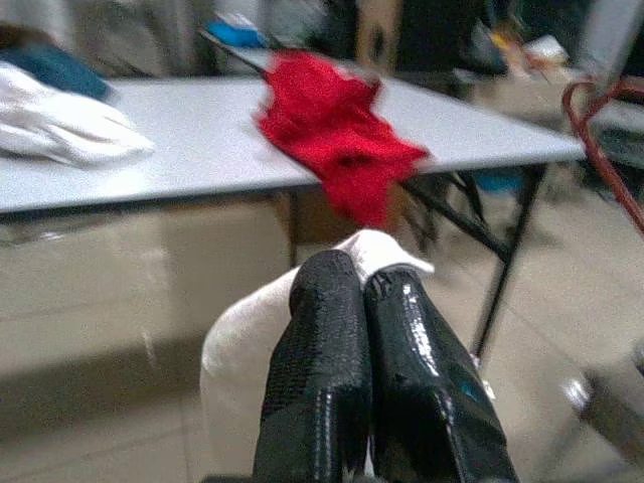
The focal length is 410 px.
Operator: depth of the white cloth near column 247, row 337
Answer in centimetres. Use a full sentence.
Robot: Looking through the camera, the white cloth near column 247, row 337 is about 11.4 cm away.
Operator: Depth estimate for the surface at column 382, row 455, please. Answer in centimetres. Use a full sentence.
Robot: By my estimate, the surface at column 382, row 455 is 6.4 cm from the camera.
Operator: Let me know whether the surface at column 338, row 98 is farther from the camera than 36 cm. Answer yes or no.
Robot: Yes.
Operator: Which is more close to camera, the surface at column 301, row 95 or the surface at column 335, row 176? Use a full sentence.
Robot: Comparing the surface at column 301, row 95 with the surface at column 335, row 176, the nearer to the camera is the surface at column 335, row 176.
